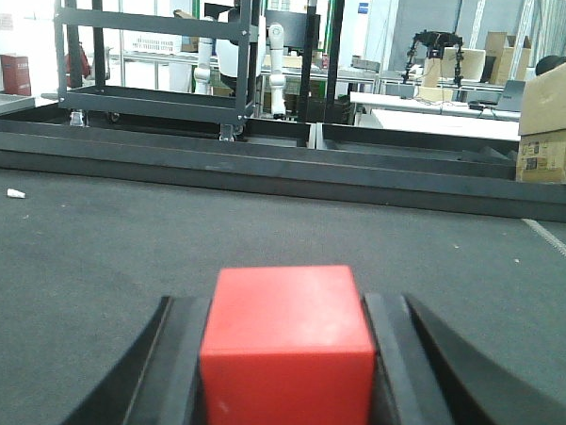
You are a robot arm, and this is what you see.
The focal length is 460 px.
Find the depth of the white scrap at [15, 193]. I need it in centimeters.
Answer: 87.6 cm
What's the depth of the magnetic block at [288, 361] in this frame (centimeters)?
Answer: 8.9 cm
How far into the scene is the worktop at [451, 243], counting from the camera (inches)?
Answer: 32.6 in
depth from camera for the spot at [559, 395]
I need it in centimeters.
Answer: 49.1 cm
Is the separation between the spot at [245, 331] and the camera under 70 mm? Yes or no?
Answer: no
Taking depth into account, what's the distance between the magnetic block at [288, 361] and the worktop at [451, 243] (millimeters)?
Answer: 797 mm
